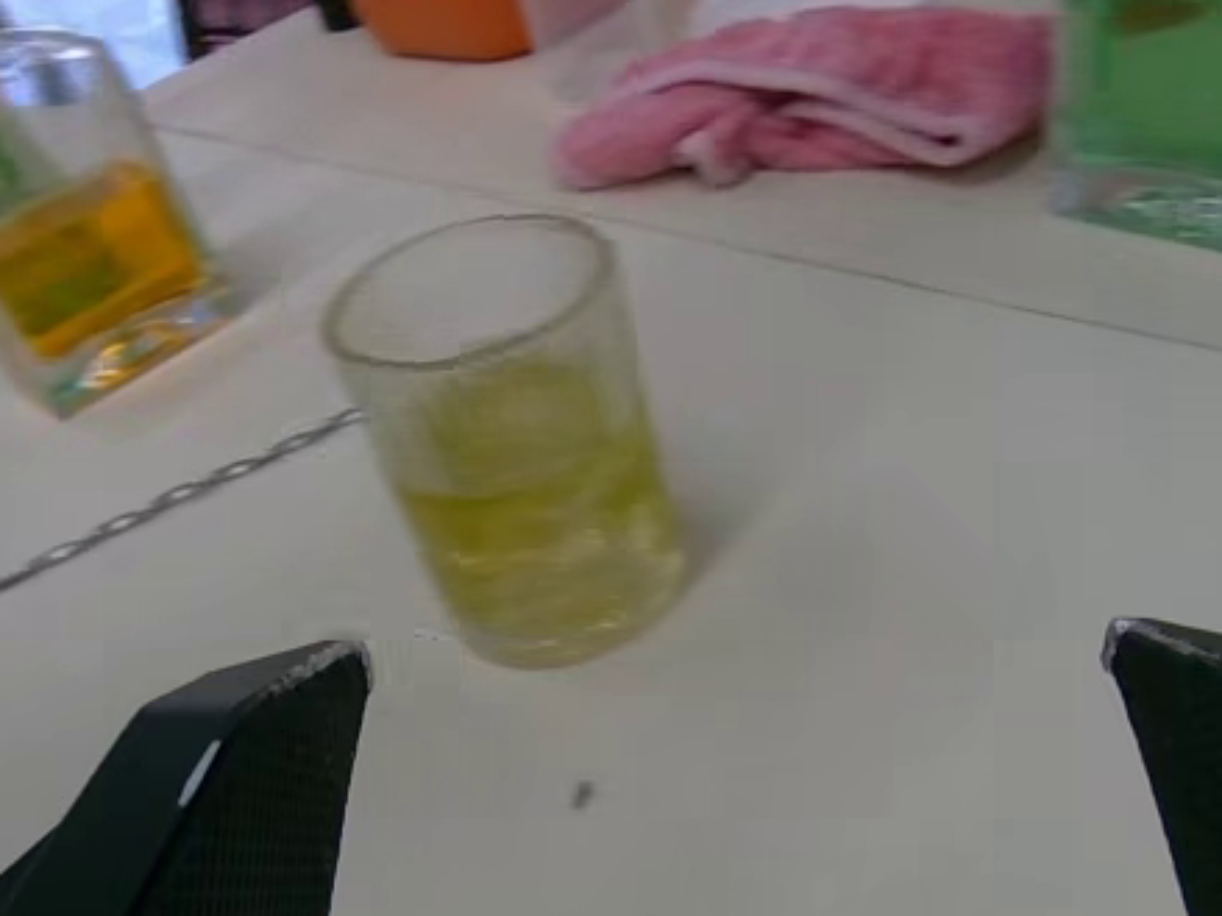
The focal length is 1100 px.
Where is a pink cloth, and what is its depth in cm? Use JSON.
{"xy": [839, 87], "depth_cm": 43.9}
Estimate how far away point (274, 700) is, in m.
0.08
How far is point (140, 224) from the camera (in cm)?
42.3
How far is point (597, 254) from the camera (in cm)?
24.6
